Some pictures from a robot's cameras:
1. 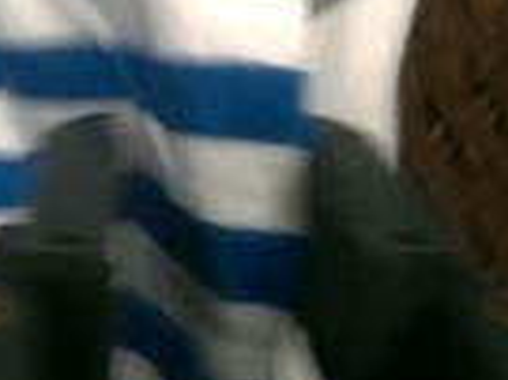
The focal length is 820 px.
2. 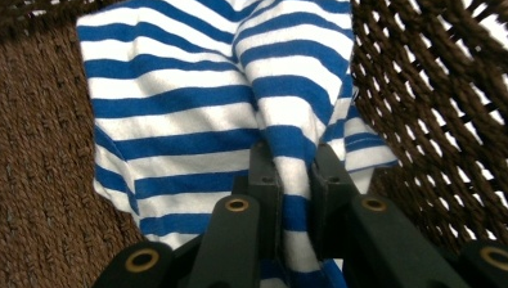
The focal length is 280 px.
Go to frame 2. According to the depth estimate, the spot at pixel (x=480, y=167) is 104mm from the camera.
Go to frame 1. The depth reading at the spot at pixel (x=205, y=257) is 94mm.
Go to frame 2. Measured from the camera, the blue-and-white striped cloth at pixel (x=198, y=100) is 107mm away.
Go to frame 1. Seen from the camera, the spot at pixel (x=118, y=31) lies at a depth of 91mm.
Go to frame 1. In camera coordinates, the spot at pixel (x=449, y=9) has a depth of 155mm.
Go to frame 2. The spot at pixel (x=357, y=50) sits 150mm from the camera.
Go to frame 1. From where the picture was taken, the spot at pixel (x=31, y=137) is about 99mm away.
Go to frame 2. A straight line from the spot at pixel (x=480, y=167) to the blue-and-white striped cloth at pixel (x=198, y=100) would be 111mm long.
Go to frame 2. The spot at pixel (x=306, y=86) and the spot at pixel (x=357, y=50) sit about 77mm from each other.
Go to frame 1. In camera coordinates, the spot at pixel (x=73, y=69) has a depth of 94mm.
